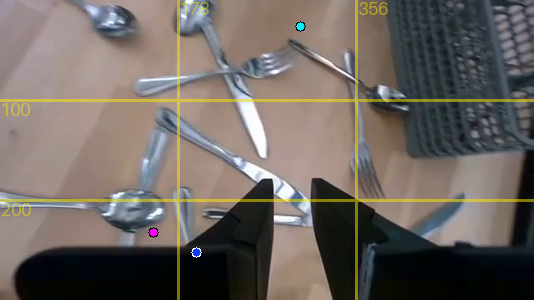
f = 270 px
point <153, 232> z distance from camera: 27.7 cm.
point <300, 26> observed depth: 34.5 cm.
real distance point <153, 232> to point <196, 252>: 27.5 cm.
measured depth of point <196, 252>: 3.4 cm.
